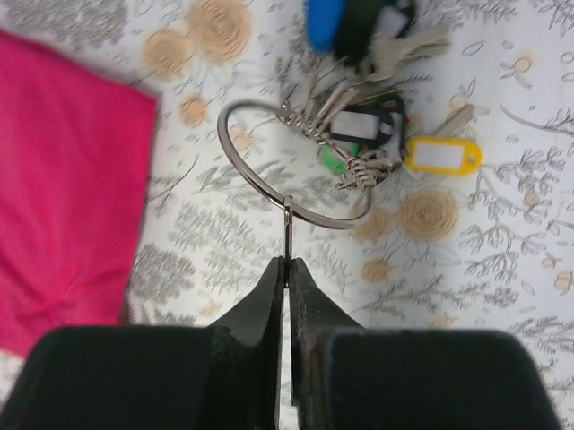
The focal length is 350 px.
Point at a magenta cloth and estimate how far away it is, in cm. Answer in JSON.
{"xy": [76, 129], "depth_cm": 23.7}
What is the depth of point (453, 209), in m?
0.235
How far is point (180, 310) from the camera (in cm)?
30.8
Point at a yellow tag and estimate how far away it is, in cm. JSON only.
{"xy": [443, 156], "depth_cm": 22.3}
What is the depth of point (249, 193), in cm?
25.4
